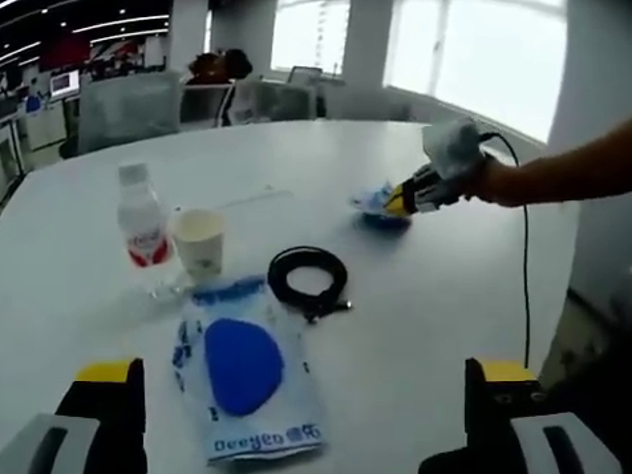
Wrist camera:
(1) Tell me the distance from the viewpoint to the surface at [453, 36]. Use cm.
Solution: About 187.4 cm
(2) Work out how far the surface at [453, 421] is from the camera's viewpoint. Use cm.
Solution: About 22.1 cm
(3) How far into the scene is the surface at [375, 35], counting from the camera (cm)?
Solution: About 252.9 cm
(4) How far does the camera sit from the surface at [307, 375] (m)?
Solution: About 0.258 m
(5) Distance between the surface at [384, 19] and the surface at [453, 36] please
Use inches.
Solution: About 34.8 in
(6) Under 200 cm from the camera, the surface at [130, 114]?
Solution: Yes
